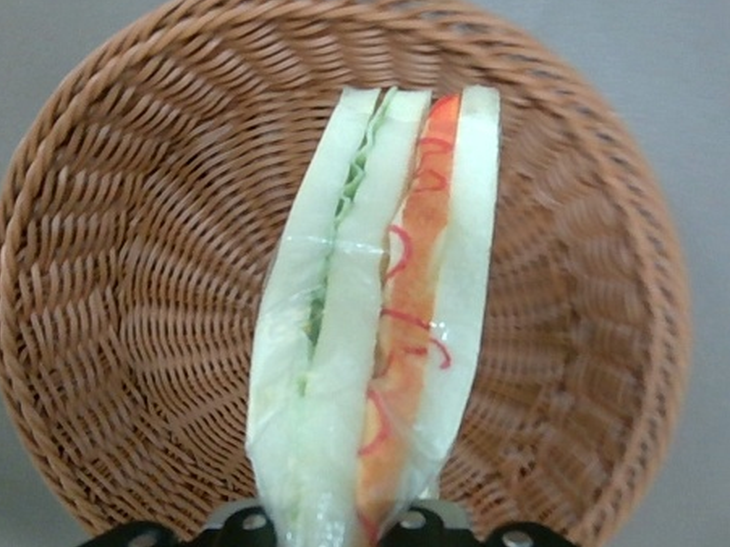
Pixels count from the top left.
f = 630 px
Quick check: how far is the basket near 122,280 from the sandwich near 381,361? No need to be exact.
220 mm
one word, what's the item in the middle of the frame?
sandwich
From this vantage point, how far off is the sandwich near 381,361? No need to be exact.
130 mm
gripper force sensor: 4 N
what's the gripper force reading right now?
4 N
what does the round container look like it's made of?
woven wicker
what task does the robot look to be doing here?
picking or placing a food item
